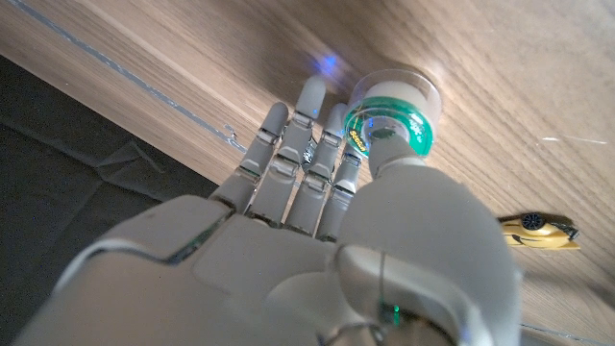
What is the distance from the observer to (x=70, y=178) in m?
0.435

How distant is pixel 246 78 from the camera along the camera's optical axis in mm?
180

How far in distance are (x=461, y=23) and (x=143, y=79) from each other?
0.312m

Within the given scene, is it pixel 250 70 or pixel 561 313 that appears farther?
pixel 561 313

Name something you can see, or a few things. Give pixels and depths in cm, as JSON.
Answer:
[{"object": "tape roll", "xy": [396, 113], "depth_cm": 10.7}, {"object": "yellow toy car", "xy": [538, 231], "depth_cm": 16.3}]

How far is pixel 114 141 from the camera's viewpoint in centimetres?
48.0

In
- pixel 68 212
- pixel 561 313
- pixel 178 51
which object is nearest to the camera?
pixel 178 51

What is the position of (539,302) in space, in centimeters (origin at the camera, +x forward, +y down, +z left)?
(30.0, 15.8, -32.1)

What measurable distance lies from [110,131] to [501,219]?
0.698m

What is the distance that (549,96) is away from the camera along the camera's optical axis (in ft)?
0.338

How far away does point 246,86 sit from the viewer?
0.188 meters

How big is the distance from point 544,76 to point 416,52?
56 millimetres

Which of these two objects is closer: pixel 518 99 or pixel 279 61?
pixel 518 99

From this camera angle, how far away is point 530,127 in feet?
0.386

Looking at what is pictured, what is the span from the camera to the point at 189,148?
38.8cm

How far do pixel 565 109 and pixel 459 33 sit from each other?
0.212 ft

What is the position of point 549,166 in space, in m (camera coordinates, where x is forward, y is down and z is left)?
(0.132, -0.008, -0.147)

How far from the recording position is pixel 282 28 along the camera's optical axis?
5.18 inches
